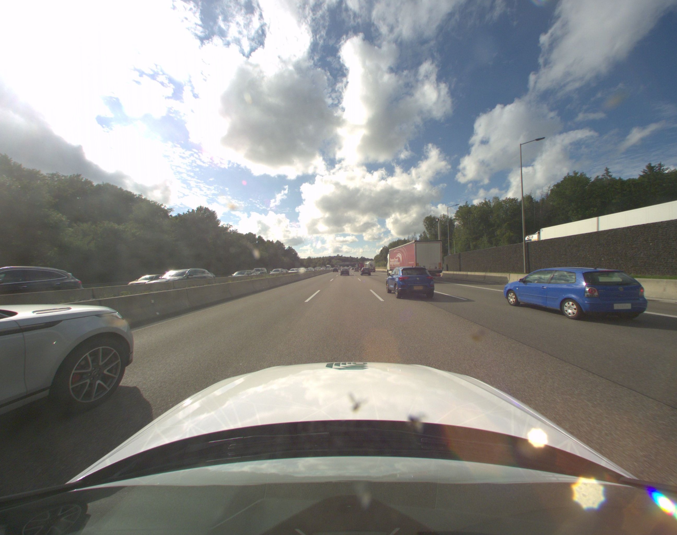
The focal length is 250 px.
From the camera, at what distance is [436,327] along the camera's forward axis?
6.29 metres

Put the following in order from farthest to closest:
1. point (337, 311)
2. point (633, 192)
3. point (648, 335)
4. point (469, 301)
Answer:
point (633, 192) → point (469, 301) → point (337, 311) → point (648, 335)

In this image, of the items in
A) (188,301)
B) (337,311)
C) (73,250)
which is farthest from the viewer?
(73,250)

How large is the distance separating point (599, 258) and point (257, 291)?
22663 millimetres

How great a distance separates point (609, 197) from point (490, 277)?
81.3 m

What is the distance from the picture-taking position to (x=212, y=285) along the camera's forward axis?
1199 cm

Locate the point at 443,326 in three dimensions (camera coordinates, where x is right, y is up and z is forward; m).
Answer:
(2.49, -1.48, 6.27)

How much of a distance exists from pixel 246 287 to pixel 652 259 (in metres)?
23.1

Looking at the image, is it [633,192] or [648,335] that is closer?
[648,335]

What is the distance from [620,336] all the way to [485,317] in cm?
265

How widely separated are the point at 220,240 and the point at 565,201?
314 ft

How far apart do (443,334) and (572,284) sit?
4.55 m

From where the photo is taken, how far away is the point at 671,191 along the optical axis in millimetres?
69384

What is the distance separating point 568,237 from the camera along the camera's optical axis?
18941 mm

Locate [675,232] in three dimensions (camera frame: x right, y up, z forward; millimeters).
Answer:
(16777, 1662, 12813)

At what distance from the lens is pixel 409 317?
7497mm

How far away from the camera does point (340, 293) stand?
49.0 feet

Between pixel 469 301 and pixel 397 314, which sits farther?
pixel 469 301

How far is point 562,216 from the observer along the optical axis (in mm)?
72862

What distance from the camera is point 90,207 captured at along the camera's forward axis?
60.5 m

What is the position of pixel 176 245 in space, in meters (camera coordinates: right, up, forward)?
(-36.71, 4.49, 55.63)

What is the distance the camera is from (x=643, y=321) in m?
6.24

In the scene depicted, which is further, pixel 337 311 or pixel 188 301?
pixel 188 301
